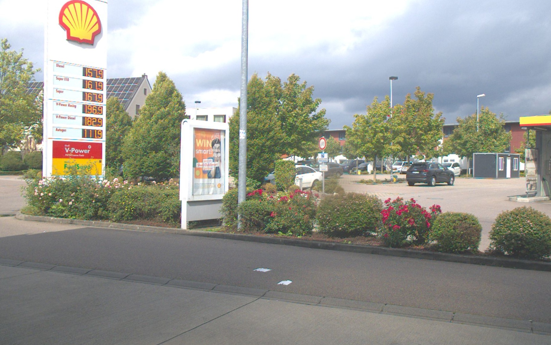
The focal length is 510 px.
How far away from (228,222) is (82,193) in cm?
457

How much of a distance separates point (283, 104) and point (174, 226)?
18838 mm

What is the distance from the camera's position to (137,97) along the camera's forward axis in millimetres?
78273

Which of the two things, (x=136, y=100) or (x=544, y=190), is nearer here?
(x=544, y=190)

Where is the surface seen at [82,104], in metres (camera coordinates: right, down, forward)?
(-6.59, -2.20, 17.40)

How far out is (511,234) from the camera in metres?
8.36

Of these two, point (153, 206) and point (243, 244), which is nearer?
point (243, 244)

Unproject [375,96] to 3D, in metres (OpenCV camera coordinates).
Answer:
(7.58, -5.47, 38.45)

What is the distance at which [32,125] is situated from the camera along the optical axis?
6841 centimetres

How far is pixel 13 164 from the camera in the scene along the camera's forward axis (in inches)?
2071

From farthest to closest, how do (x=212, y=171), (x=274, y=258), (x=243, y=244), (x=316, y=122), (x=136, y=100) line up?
(x=136, y=100) > (x=316, y=122) > (x=212, y=171) > (x=243, y=244) > (x=274, y=258)

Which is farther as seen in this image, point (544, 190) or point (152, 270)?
point (544, 190)

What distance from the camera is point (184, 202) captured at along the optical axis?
513 inches

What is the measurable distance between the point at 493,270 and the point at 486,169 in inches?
1788

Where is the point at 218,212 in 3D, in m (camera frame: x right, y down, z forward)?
(-1.53, 1.02, 13.72)

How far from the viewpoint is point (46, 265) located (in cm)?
824

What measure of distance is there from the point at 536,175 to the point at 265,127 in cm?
1336

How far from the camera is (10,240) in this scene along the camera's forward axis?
35.7 ft

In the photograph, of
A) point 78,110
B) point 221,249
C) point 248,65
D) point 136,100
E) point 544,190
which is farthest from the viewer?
point 136,100

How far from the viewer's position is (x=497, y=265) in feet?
26.8

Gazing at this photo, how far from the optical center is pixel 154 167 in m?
32.0

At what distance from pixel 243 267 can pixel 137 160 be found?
26380 millimetres

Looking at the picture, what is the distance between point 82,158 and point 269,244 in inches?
386
